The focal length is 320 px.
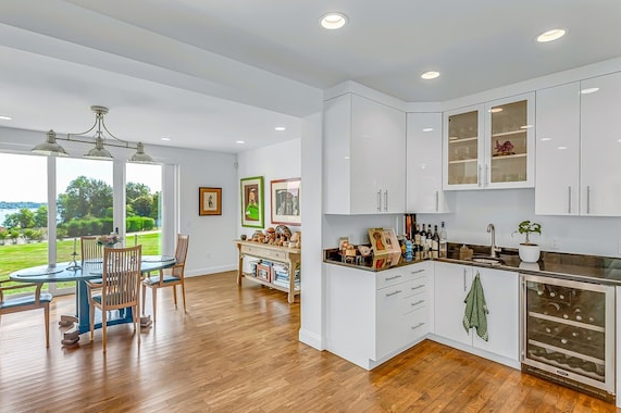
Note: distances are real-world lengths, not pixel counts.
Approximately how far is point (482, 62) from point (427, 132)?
1.07 m

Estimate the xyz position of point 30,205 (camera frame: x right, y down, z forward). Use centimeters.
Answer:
(-441, -1, 505)

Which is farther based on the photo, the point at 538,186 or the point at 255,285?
the point at 255,285

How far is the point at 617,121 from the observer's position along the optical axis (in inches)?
98.1

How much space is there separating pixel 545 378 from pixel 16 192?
7099 mm

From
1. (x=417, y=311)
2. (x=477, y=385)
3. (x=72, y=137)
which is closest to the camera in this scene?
(x=477, y=385)

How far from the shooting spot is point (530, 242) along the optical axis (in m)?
3.20

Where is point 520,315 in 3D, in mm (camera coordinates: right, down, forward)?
(1833, 953, 2792)

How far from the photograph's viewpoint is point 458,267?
3.20 m

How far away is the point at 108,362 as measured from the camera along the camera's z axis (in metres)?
3.04

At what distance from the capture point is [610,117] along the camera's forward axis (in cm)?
252

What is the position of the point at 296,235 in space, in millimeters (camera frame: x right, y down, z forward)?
(-232, 477, 5301)

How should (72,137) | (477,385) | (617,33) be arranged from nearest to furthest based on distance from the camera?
(617,33), (477,385), (72,137)

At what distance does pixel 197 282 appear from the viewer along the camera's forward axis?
6.19 m

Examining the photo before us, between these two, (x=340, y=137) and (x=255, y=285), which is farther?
(x=255, y=285)

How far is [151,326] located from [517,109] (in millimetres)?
4650

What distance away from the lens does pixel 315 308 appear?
3342 millimetres

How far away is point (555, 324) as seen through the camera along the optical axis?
8.75 ft

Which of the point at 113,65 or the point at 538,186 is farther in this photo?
the point at 538,186

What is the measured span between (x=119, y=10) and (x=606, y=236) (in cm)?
407

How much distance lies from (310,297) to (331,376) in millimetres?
828

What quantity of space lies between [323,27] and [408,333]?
2791mm

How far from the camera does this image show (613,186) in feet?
8.21
